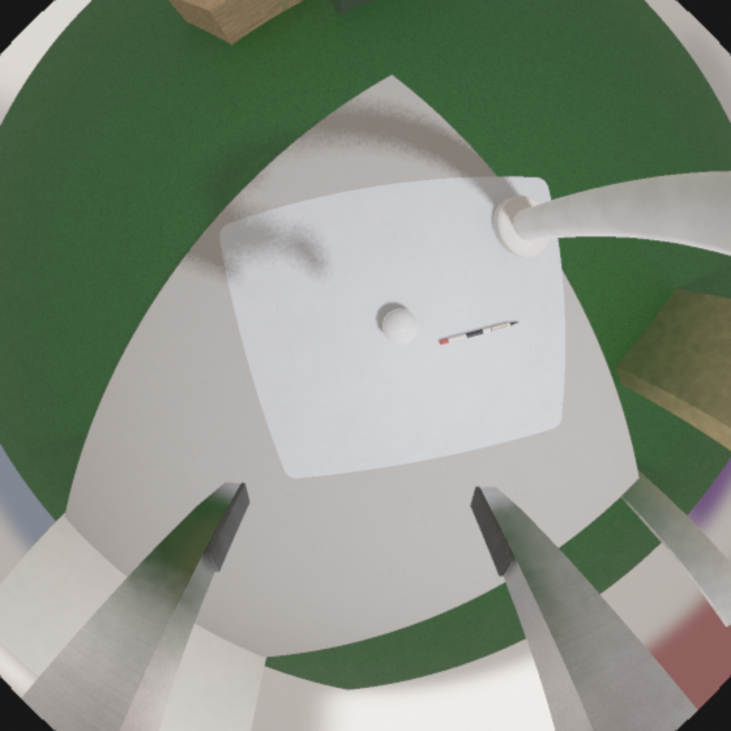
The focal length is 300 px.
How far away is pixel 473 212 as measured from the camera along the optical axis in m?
0.355

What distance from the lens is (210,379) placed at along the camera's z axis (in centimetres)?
42.8

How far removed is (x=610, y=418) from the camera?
0.450 meters

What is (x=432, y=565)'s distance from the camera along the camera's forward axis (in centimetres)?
55.6

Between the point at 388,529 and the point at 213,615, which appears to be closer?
the point at 388,529

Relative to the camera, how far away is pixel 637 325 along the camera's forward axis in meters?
1.198

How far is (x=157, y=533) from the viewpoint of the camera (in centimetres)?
55.3

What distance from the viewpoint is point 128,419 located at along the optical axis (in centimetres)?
45.5

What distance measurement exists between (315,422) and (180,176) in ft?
4.503

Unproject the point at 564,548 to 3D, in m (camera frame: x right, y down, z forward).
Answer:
(1.616, 1.489, 1.715)

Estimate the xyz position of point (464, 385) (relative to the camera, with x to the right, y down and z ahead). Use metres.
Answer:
(0.147, 0.030, 0.428)

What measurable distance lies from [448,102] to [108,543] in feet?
7.125

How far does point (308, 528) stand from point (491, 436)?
0.382 m

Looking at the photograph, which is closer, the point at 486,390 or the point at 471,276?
the point at 471,276

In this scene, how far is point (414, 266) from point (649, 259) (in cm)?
179.0

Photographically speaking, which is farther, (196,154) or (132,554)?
(196,154)

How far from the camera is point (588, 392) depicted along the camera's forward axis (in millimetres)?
433
